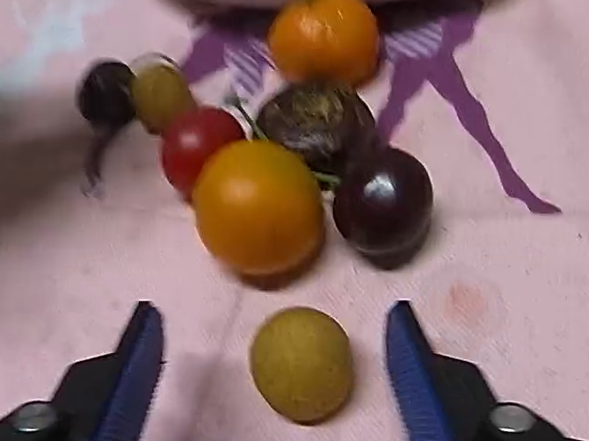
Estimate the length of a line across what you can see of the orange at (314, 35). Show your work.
Physical size ≈ 4.3 cm
Edge pixels: (269, 31), (379, 42)
Apparent size = √((379 − 269)² + (42 − 31)²) = 111 px
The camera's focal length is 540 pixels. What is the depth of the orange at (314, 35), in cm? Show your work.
Distance = focal length × physical size ÷ apparent size = 540 × 4.3 ÷ 111 = 20.9 cm
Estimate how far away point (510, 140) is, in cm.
17.6
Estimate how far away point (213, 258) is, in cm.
16.8
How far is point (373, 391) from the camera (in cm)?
12.8
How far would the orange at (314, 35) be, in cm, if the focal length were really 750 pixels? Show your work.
Distance = focal length × physical size ÷ apparent size = 750 × 4.3 ÷ 111 = 29.1 cm
